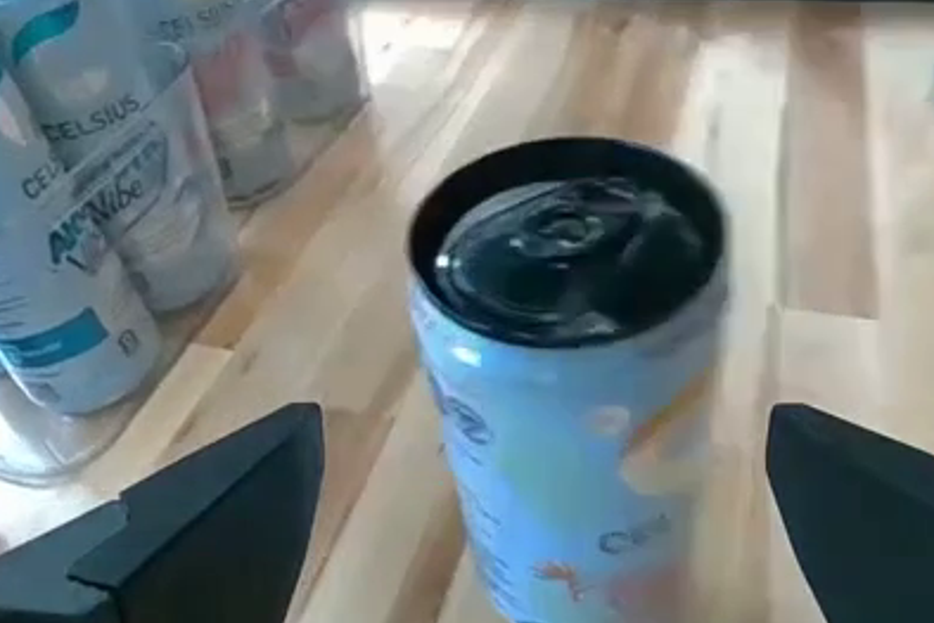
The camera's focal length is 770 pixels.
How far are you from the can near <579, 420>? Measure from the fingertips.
Around 0.3in to the can near <579, 420>.
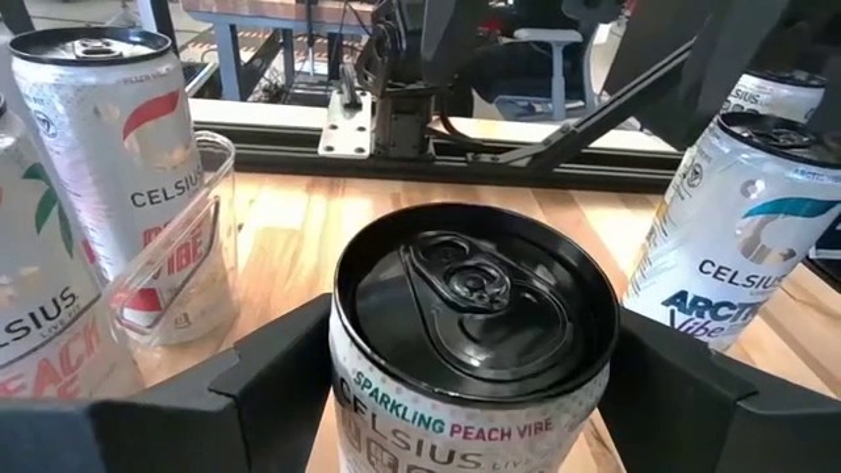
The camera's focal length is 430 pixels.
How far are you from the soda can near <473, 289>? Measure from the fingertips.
Around 1.1in to the soda can near <473, 289>.
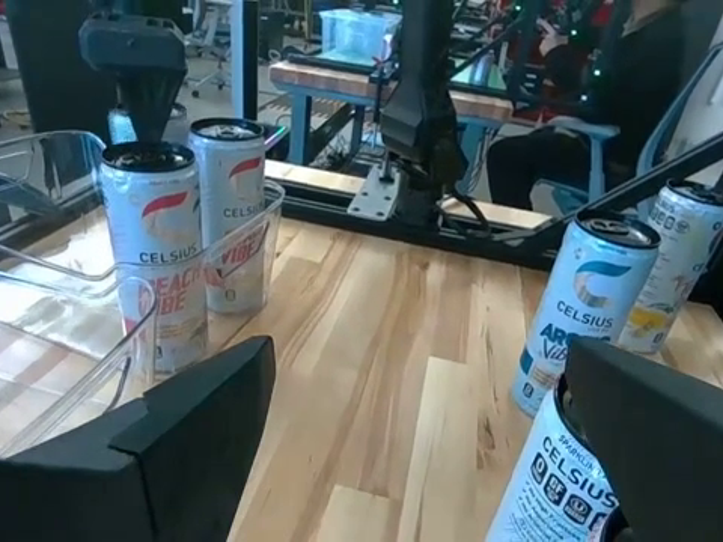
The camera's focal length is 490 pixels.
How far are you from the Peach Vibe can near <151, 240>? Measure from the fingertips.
Around 9.6in to the Peach Vibe can near <151, 240>.
